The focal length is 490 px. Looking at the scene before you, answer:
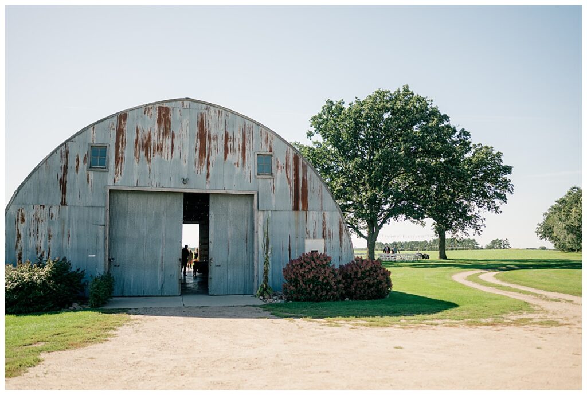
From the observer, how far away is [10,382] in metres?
6.59

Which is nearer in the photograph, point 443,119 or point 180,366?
point 180,366

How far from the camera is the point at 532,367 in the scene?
722 centimetres

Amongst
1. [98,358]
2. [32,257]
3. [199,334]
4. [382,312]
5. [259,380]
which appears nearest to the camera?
[259,380]

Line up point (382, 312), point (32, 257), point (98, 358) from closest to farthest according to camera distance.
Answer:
point (98, 358), point (382, 312), point (32, 257)

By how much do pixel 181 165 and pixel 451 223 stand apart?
29.0 m

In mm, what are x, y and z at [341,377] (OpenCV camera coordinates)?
(669, 2487, 6785)

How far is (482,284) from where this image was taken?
22188 millimetres

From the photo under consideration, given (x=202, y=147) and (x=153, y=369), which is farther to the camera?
(x=202, y=147)

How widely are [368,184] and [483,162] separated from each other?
10.7m

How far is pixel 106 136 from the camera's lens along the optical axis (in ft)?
55.2

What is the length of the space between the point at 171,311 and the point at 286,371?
7378 millimetres

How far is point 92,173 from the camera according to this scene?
54.6 ft

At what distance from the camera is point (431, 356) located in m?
7.93

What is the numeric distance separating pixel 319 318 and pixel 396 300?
4517 mm

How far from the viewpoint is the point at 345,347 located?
8.76 meters

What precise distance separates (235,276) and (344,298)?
4.22 meters

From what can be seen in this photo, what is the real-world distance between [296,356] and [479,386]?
2.91m

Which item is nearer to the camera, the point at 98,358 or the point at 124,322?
the point at 98,358

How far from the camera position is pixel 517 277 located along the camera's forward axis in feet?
85.0

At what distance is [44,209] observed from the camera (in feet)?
52.9

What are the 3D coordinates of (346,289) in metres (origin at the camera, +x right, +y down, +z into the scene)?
(1.75, 3.03, 16.20)

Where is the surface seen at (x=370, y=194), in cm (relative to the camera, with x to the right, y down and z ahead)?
(567, -21, 3612)
